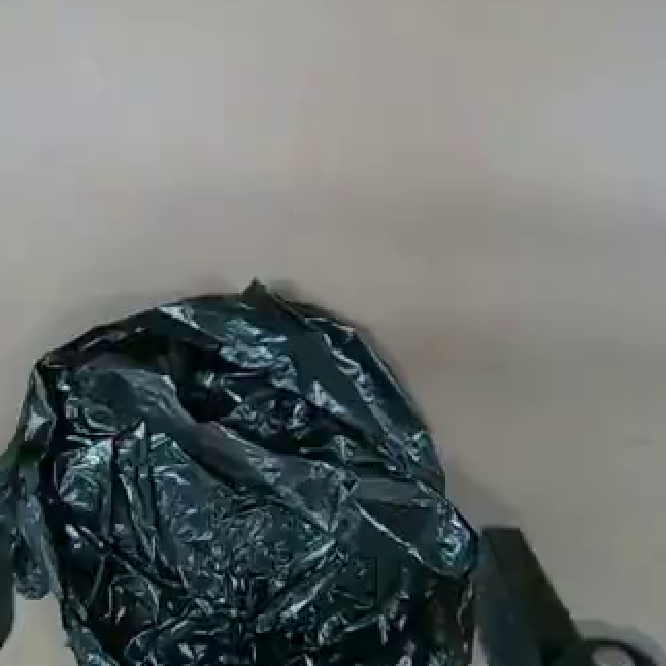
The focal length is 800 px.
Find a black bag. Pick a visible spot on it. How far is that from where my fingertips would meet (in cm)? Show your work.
Where the fingertips would meet: at (250, 539), depth ≈ 15.6 cm
Black bag: at (326, 565), depth ≈ 58.7 cm
Ahead = object depth - fingertip depth = 58.7 - 15.6 = 43.1 cm
Right of the fingertips ≈ 3.3 cm
Down from the fingertips ≈ 16.0 cm
Straight-line distance = √(ahead² + right² + down²) = √(43.1² + 3.3² + 16.0²) = 46.1 cm
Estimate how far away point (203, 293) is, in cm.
56.1
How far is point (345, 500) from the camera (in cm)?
48.0
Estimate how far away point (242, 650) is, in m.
0.592
